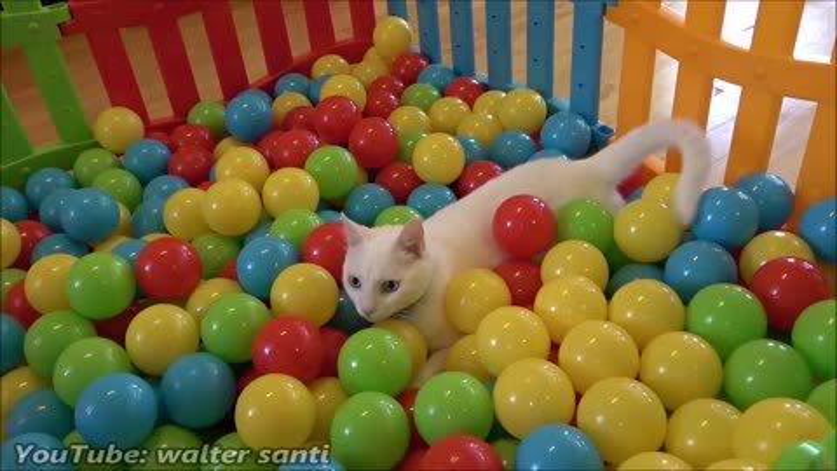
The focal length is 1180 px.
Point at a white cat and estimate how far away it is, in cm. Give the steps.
Position in the image: (469, 238)
Endpoints: (347, 293), (703, 133)
Apparent size = √((703 − 347)² + (293 − 133)²) = 390 px
True size ≈ 37.4 cm
Depth = focal length × true size ÷ apparent size = 1180 × 37.4 ÷ 390 = 113.2 cm
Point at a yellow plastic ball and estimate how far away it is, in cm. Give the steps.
Position in the image: (621, 419)
Endpoints: (581, 398), (663, 440)
Apparent size = √((663 − 581)² + (440 − 398)²) = 92 px
True size ≈ 7.5 cm
Depth = focal length × true size ÷ apparent size = 1180 × 7.5 ÷ 92 = 96.2 cm
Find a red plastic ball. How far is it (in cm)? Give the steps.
Position in the image: (290, 348)
Endpoints: (253, 341), (325, 354)
Apparent size = √((325 − 253)² + (354 − 341)²) = 73 px
True size ≈ 6.5 cm
Depth = focal length × true size ÷ apparent size = 1180 × 6.5 ÷ 73 = 105.1 cm
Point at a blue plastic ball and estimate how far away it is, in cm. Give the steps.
Position in the image: (115, 410)
Endpoints: (75, 424), (156, 398)
Apparent size = √((156 − 75)² + (424 − 398)²) = 85 px
True size ≈ 7.1 cm
Depth = focal length × true size ÷ apparent size = 1180 × 7.1 ÷ 85 = 98.6 cm
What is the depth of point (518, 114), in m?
1.44
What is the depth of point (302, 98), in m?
1.53
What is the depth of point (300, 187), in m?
1.28
